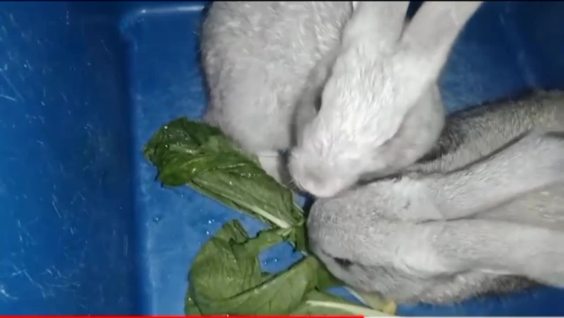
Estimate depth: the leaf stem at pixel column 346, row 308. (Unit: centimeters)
73.8 centimeters.
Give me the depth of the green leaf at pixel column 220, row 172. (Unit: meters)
0.757 meters.
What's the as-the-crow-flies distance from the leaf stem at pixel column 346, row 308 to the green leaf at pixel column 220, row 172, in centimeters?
13.1 centimeters.
